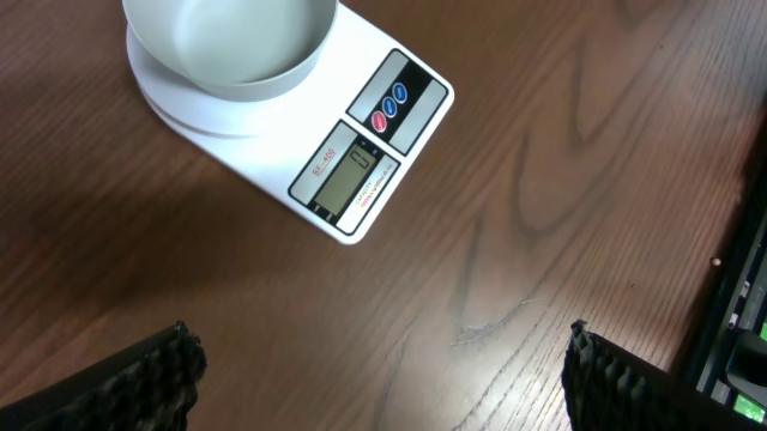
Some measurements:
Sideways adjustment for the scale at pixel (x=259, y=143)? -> left by 8.8 cm
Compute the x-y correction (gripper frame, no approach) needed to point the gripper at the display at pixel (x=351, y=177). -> left by 2.6 cm, down by 2.7 cm
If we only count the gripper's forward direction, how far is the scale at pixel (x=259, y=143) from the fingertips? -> ~19.3 cm
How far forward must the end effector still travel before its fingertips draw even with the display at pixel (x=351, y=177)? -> ~19.4 cm
